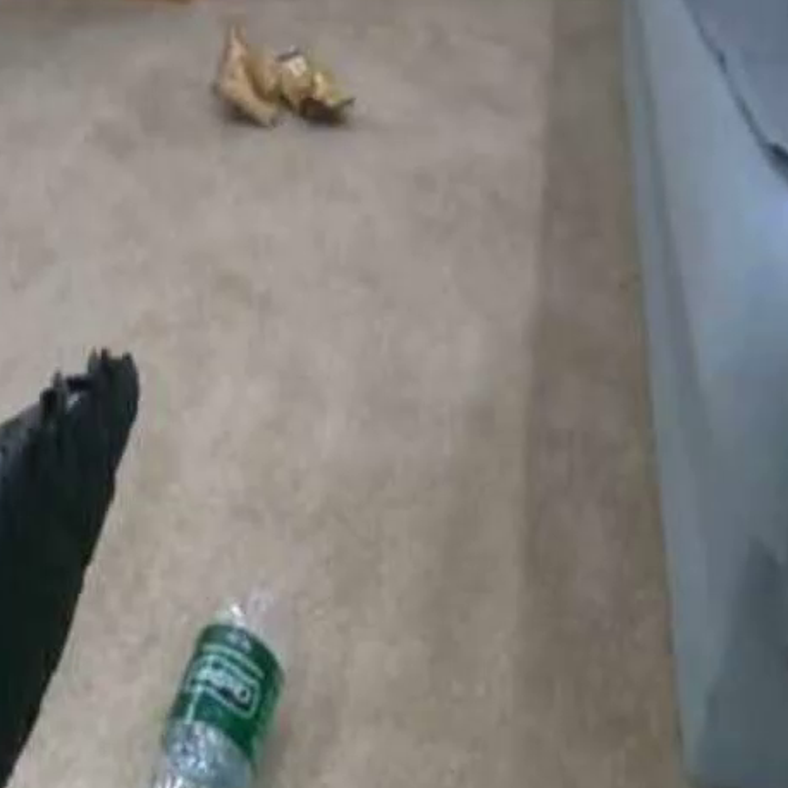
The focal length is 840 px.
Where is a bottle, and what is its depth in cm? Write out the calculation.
Position in the image: (231, 685)
Edge pixels: (161, 756), (248, 784)
Span in the image = sqrt((248 - 161)**2 + (784 - 756)**2) = 91 px
Physical span ~ 5.2 cm
Distance = focal length * physical span / span in the image = 840 * 5.2 / 91 = 48.0 cm
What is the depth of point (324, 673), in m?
0.59
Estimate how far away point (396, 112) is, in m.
1.26
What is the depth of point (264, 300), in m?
0.91
